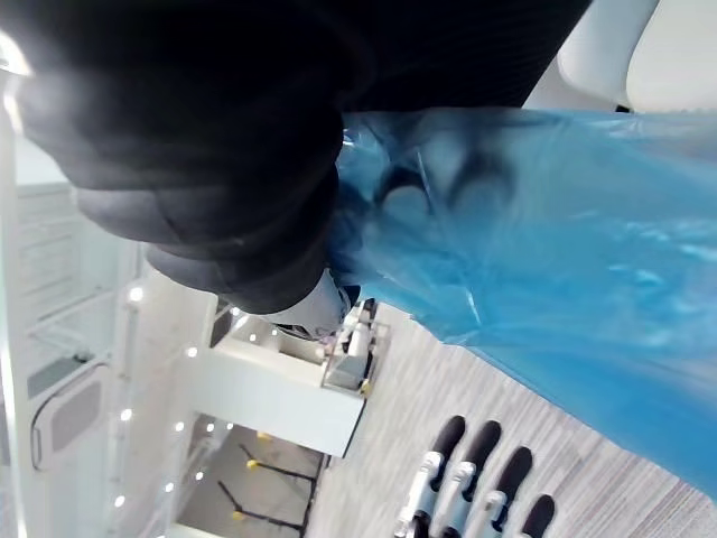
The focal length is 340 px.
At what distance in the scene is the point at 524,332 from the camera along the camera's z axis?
163 mm

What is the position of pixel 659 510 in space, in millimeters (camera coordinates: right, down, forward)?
(701, 521, 742)

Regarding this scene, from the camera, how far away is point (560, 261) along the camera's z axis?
13.9cm

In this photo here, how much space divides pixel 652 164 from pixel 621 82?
0.925 metres

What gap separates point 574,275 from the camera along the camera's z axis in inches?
5.47

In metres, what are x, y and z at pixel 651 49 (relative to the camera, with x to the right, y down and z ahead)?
(0.631, -0.483, 0.689)

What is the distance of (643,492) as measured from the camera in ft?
2.598

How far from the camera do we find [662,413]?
130 mm

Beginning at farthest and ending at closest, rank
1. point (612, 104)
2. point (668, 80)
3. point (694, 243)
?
point (612, 104) > point (668, 80) > point (694, 243)

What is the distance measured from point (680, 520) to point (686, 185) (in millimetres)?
975

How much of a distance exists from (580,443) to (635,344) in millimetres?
1181

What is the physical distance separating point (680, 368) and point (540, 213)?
0.075 m

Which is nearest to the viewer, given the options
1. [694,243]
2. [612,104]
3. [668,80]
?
[694,243]

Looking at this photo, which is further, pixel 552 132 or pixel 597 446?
pixel 597 446

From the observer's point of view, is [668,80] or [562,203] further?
[668,80]

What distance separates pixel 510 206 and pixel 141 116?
6.59 inches

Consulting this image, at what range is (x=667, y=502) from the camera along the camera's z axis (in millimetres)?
733

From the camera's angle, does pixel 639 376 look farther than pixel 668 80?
No

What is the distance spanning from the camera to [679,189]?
12.4cm

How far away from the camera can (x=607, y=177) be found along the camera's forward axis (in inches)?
4.87

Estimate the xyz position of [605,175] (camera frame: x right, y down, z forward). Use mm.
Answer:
(94, -39, 124)

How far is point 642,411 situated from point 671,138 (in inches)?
4.40

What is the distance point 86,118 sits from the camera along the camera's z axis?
5.54 inches
